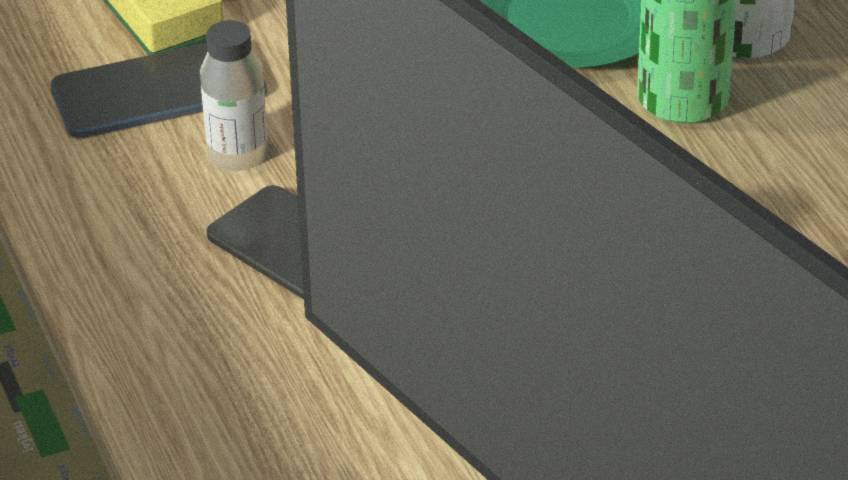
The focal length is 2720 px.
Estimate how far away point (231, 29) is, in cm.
184.5
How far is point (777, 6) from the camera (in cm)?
194.9
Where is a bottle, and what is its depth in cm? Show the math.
Position in the image: (233, 98)
Endpoints: (227, 20), (239, 170)
Span in pixels = √((239 - 227)² + (170 - 20)²) = 150 px
True span ≈ 11.0 cm
Distance = focal length × true span / span in pixels = 2720 × 11.0 / 150 = 199.5 cm
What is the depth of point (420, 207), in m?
1.467
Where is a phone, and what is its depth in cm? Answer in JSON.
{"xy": [131, 92], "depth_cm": 194.9}
